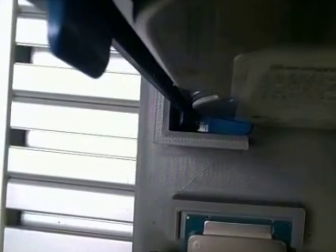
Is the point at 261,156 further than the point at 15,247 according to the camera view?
No

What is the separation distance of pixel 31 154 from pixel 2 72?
42 millimetres

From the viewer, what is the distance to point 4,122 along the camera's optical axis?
0.181 meters

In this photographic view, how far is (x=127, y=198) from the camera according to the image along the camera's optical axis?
17.0 cm

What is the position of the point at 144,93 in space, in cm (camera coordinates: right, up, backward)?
(-1.1, 1.5, -16.9)

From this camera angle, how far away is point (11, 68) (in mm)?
182

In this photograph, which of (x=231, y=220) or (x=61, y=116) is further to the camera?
(x=61, y=116)

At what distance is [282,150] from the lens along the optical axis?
6.08 inches

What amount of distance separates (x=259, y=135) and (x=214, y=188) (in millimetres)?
31

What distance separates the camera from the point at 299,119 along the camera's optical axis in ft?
0.387

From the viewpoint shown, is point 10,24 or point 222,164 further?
point 10,24

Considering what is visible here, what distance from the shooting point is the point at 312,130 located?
0.501ft

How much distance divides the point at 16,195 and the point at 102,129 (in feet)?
0.178

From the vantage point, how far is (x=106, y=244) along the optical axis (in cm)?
17.1

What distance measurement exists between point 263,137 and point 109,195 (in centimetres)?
7.7

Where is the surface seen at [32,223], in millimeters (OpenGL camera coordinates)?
(-67, -49, -180)

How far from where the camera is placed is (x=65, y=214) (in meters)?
0.176

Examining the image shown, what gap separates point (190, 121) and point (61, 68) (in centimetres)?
7.7

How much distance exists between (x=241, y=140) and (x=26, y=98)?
0.112 meters

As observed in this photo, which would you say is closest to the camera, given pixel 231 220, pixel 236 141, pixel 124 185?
pixel 236 141

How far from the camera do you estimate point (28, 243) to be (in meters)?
0.178

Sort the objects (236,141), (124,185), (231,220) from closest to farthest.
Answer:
(236,141) < (231,220) < (124,185)

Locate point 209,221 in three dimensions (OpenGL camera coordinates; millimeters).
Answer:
(18, -40, -147)
